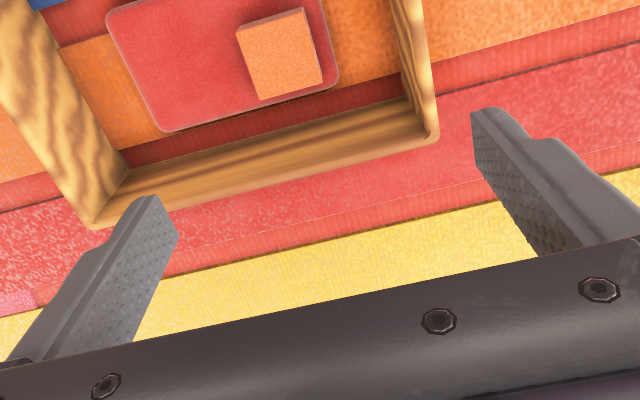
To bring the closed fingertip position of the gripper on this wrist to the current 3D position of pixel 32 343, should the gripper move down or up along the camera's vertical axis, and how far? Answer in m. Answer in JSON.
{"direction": "down", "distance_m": 0.041}

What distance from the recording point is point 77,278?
0.399 feet

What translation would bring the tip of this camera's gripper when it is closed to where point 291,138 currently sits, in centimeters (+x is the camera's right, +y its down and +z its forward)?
(-3.0, -6.3, 34.9)

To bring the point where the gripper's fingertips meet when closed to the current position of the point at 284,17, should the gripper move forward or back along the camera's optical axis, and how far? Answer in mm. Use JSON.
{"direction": "forward", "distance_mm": 256}

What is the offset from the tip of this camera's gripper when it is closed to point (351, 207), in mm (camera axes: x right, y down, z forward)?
(44, 17, 433)

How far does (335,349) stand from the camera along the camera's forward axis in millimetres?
61

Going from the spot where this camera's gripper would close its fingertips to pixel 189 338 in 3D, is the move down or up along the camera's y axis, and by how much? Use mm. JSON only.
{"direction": "down", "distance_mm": 30}

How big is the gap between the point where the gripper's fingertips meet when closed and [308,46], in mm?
304

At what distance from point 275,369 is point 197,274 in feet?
2.02

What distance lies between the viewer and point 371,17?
0.46m

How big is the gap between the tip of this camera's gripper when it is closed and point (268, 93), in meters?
0.31

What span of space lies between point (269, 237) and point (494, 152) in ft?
1.70

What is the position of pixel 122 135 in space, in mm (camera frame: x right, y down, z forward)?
(-236, -77, 528)

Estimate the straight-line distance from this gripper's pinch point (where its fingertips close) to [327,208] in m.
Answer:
0.43

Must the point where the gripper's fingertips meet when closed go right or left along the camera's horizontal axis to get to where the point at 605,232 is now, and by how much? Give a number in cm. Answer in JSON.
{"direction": "right", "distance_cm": 5.5}

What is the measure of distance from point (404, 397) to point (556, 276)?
27 millimetres

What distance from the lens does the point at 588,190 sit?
9.3 centimetres

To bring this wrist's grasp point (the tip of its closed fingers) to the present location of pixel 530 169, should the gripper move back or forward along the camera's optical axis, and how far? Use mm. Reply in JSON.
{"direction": "back", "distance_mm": 49}

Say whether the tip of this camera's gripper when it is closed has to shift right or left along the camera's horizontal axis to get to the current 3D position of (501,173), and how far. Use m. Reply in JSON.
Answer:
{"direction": "right", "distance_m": 0.053}

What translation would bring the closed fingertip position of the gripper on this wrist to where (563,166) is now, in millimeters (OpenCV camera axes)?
(59, 0, -53)
